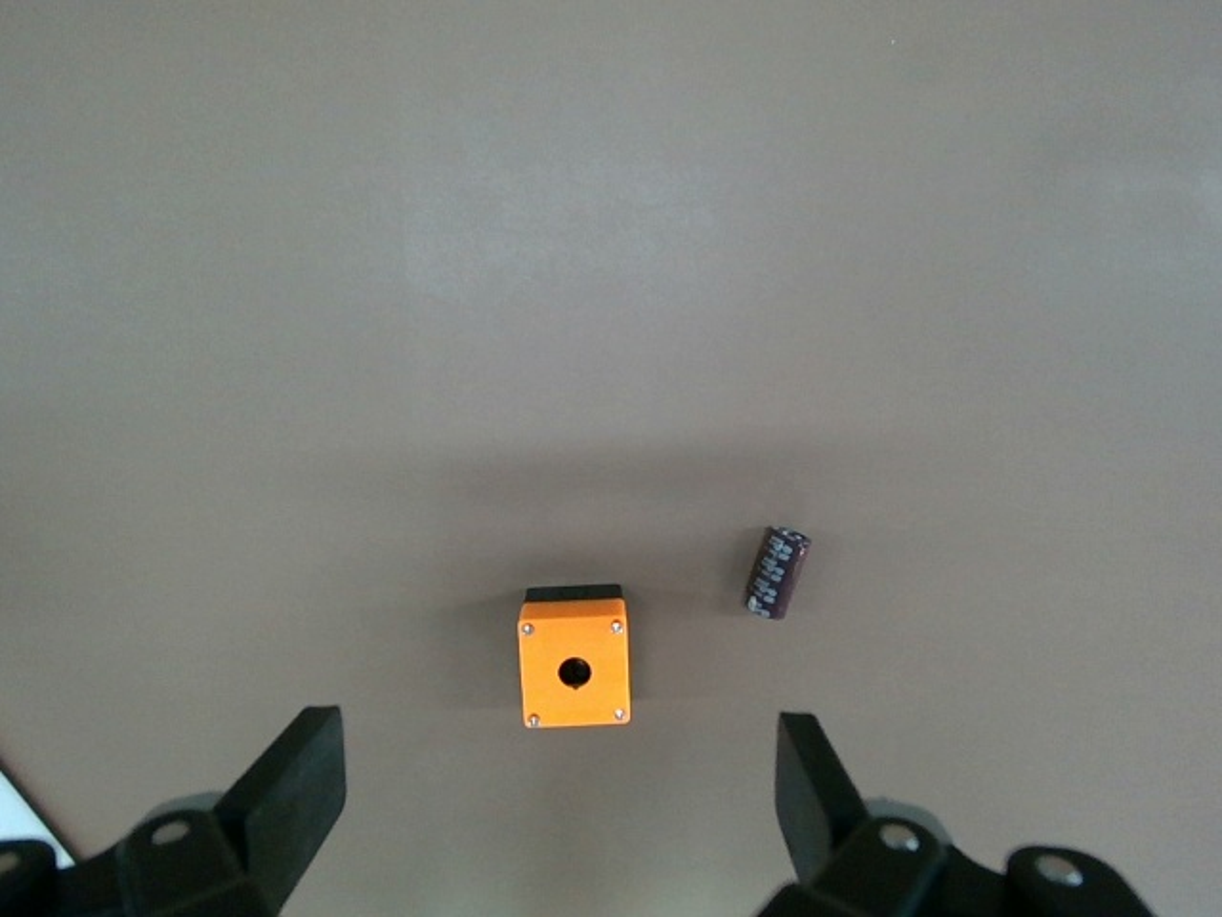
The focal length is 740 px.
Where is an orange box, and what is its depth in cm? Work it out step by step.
Pixel: (569, 625)
Edge pixels: (521, 658), (627, 654)
Apparent size = sqrt((627 - 521)^2 + (658 - 654)^2) = 106 px
Actual size: about 7.1 cm
Distance = focal length * actual size / apparent size = 740 * 7.1 / 106 = 49.6 cm
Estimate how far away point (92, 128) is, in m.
0.48
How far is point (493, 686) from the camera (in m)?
0.56
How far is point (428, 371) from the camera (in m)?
0.51
